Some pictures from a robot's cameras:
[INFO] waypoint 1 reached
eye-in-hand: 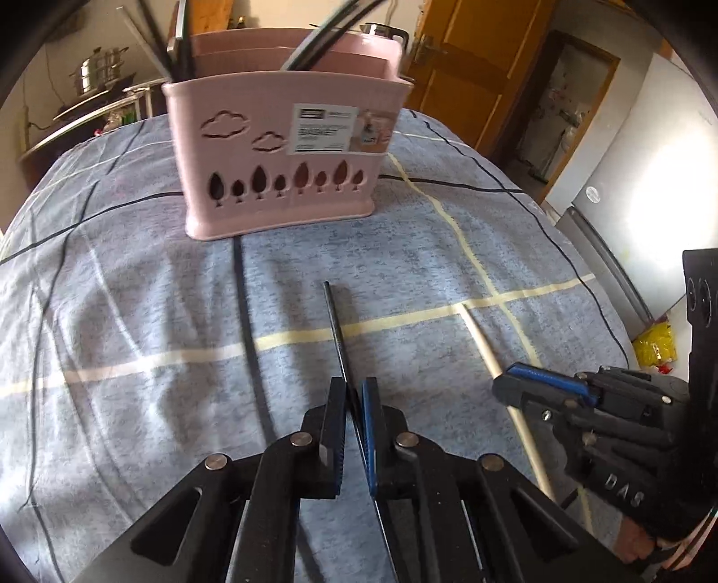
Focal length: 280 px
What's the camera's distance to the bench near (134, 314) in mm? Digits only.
120

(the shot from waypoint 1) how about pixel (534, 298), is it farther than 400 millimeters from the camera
Nope

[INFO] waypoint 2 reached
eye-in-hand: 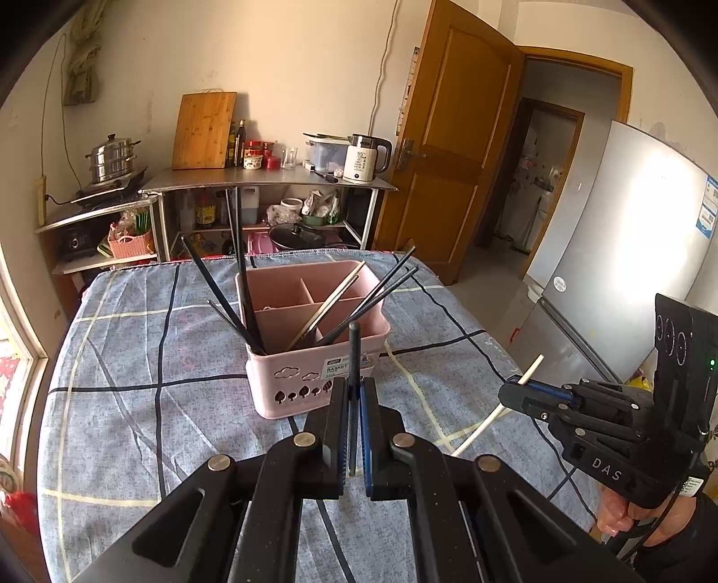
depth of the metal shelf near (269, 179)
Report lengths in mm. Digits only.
1082

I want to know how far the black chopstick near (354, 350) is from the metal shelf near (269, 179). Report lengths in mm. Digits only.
1201

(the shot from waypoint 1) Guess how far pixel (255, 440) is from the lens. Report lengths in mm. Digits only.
107

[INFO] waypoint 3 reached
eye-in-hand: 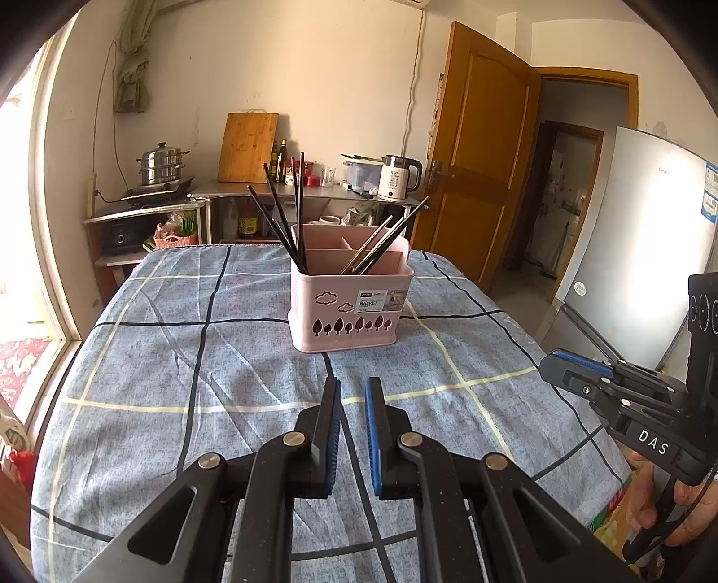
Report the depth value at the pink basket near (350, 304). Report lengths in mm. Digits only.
337

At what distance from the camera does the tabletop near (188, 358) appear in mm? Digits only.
298

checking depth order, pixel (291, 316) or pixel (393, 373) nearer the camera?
pixel (393, 373)

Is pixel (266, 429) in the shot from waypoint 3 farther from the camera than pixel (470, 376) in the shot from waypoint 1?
Yep

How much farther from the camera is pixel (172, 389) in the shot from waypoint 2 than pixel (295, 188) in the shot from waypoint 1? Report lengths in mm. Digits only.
114

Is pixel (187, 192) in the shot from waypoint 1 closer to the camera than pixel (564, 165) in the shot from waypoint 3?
Yep

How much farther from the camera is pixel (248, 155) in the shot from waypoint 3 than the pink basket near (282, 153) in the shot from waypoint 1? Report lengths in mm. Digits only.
1168

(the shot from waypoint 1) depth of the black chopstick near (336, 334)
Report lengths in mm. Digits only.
142

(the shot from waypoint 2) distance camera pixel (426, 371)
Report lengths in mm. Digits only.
391

